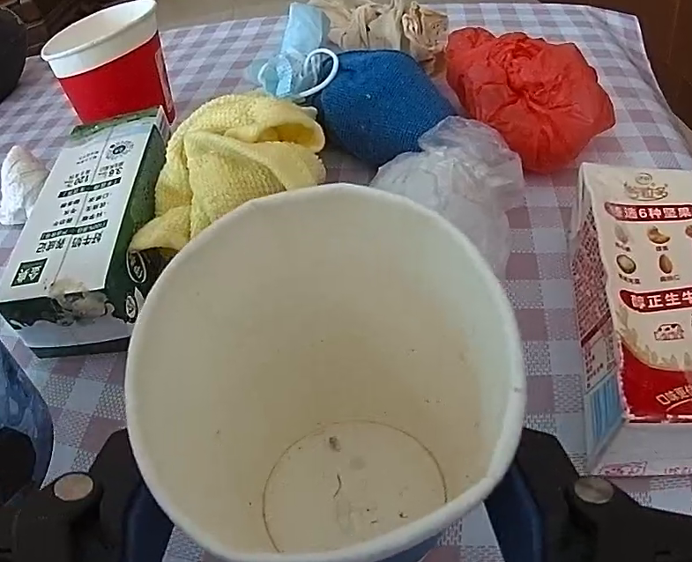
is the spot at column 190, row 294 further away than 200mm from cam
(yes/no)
No.
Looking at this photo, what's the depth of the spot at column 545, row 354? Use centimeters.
17.5cm.
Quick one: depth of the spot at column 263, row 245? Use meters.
0.110m.
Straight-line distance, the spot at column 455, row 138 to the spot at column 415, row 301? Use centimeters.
9.6cm.
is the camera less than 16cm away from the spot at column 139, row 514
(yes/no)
Yes.
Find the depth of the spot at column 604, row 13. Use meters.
0.386m.
